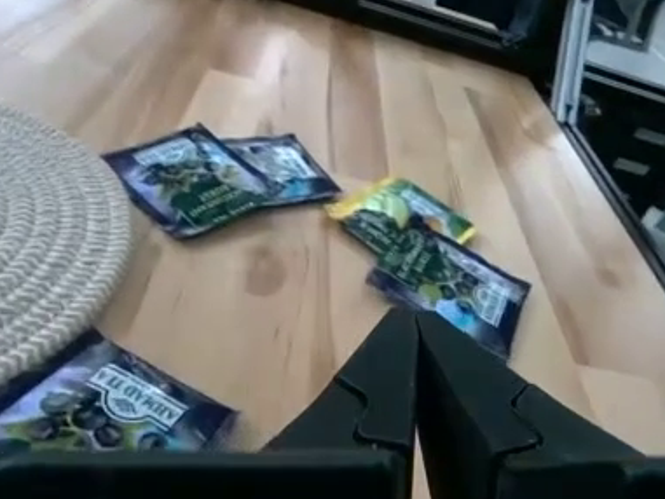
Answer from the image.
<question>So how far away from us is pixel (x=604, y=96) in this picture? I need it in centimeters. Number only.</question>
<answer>61.8</answer>
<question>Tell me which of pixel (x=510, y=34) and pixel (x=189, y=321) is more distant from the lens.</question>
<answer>pixel (x=510, y=34)</answer>
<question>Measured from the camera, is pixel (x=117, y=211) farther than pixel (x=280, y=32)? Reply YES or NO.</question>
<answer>NO.</answer>
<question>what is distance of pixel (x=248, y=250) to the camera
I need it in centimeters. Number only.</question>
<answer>27.0</answer>
